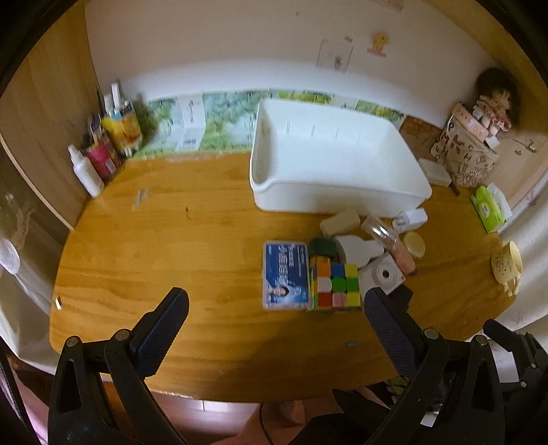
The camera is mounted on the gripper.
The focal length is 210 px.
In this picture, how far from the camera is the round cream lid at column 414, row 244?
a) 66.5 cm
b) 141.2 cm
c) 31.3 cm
c) 31.3 cm
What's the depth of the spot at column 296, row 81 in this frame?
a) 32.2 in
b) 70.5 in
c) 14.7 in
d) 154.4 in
c) 14.7 in
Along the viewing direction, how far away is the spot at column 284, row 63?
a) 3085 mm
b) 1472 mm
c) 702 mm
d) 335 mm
d) 335 mm
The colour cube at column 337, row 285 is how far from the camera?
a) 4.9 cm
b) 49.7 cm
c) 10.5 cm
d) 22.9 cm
d) 22.9 cm
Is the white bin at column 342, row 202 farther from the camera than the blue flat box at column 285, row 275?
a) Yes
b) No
a) Yes
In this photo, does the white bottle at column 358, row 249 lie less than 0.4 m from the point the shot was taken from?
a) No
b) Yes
b) Yes
